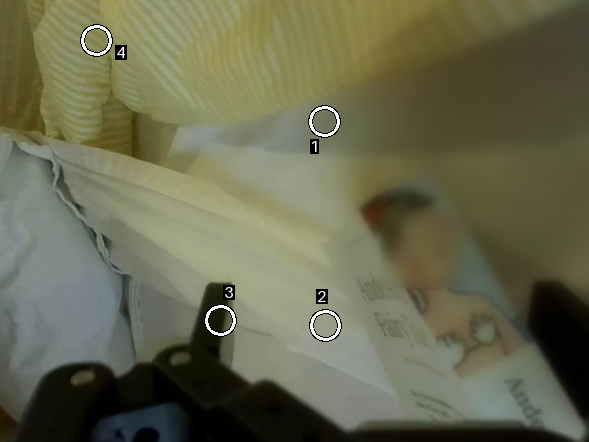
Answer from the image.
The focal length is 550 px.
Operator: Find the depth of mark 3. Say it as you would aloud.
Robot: thirteen centimetres
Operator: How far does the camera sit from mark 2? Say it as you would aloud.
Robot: thirty centimetres
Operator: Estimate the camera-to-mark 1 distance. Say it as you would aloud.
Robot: twenty-eight centimetres
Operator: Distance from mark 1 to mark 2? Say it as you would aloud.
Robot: eleven centimetres
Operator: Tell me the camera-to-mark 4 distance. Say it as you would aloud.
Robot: forty-two centimetres
